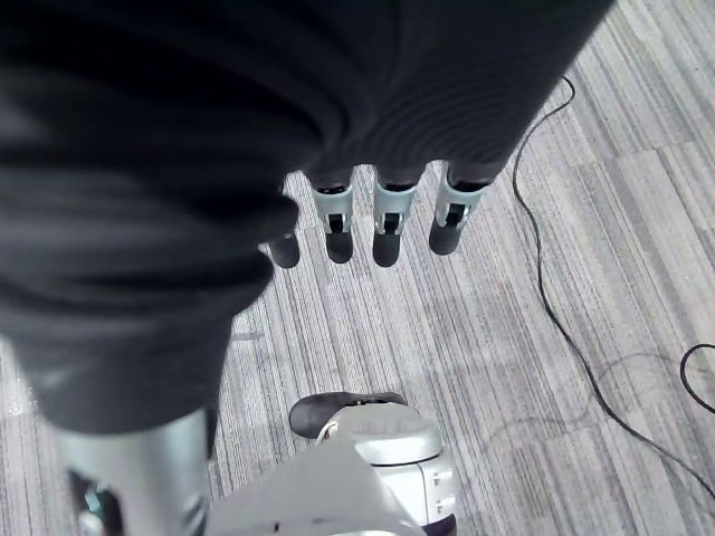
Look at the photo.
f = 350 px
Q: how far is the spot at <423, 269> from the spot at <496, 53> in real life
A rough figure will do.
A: 590 mm
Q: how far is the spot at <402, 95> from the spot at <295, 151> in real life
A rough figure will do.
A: 25 mm
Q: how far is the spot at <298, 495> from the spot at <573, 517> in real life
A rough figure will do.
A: 591 mm
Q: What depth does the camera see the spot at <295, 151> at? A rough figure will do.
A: 65 mm
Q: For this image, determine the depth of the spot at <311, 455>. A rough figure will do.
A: 259 mm
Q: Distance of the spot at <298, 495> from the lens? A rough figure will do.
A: 210 mm
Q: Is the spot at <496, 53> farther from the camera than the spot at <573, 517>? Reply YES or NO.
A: NO
